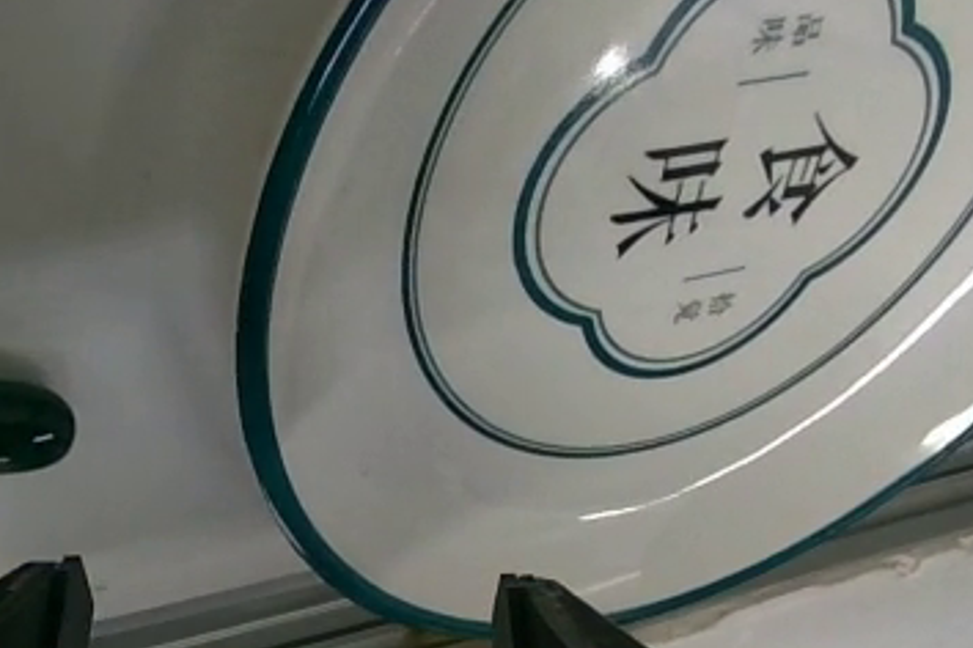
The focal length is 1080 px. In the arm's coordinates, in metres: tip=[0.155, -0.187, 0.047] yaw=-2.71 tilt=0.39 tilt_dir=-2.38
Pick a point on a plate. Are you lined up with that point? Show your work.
Plate: pixel (727, 146)
Going straight down, the gripper lands at: (205, 424)
Offset right in the picture ≈ 0.088 m
Offset up in the picture ≈ 0.035 m
Picture right, in the arm's axes = (cos(yaw), sin(yaw)) = (cos(-2.71), sin(-2.71)) = (-0.908, -0.418)
Picture up, in the arm's axes = (-sin(yaw), cos(yaw)) = (0.418, -0.908)
Move = offset right × picture right + offset up × picture up = 0.088 × (-0.908, -0.418) + 0.035 × (0.418, -0.908) = (-0.065, -0.069) m
Target = tip + move = (0.155, -0.187) + (-0.065, -0.069) = (0.090, -0.256) m
Distance to move = √((-0.065)² + (-0.069)²) = 0.095 m
Lined up (within 0.02 m)? 0.095 ≥ 0.02, so no
